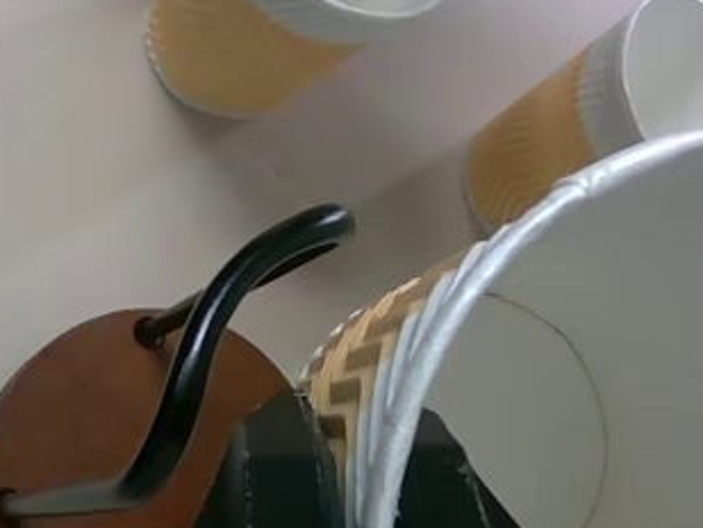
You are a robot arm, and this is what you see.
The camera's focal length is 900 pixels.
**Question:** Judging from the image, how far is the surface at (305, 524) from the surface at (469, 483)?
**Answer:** 1.4 centimeters

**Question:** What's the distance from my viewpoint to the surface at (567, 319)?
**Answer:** 14.1 centimeters

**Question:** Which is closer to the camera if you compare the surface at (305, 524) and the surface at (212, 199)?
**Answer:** The surface at (305, 524)

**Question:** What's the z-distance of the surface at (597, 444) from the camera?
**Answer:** 15.2 centimeters

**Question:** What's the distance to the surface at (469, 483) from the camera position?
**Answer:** 7.0 centimeters

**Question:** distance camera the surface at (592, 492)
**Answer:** 15.3 centimeters

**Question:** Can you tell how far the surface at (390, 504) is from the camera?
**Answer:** 6.7 centimeters

